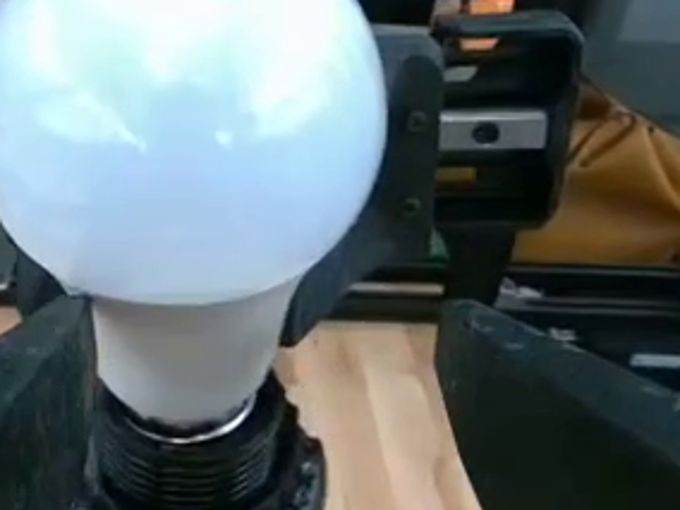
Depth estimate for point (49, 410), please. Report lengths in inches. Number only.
3.2
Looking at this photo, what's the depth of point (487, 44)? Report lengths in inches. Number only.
7.8
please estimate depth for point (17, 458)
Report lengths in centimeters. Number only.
7.1
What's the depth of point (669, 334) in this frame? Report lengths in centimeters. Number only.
77.3
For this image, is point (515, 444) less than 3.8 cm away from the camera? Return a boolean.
false
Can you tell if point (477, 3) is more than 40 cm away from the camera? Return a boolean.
true
